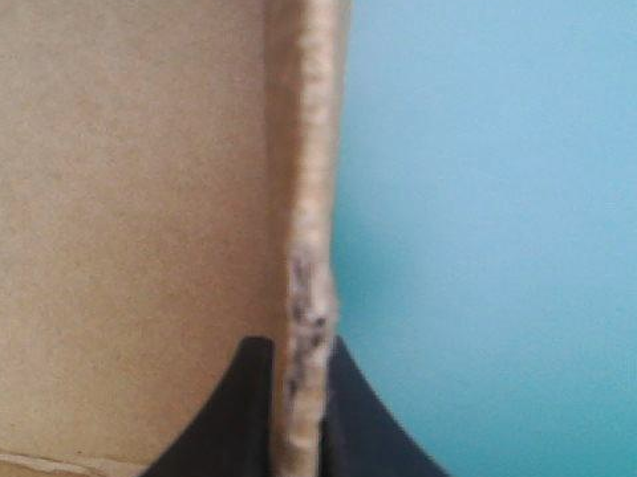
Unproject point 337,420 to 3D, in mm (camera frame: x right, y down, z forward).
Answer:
(3, 25, 90)

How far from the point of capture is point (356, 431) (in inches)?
3.45

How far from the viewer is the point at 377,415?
0.303 ft

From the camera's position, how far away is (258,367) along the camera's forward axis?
10.4cm

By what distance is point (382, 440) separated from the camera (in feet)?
0.28

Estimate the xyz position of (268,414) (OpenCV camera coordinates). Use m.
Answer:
(-0.007, 0.025, 0.095)

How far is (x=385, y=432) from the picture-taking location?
88mm

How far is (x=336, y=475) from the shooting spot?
0.08 meters

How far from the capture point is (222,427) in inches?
3.42

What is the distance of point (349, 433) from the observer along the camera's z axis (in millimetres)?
87

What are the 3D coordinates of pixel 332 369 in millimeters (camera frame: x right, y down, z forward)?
(2, 21, 105)

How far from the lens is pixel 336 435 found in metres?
0.09
